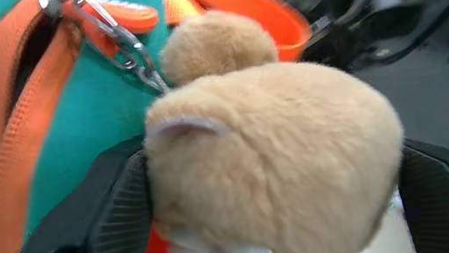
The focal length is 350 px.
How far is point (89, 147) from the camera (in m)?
0.091
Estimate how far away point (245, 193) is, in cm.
7.1
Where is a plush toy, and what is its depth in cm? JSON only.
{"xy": [271, 166], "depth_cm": 7.1}
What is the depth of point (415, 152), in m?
0.086
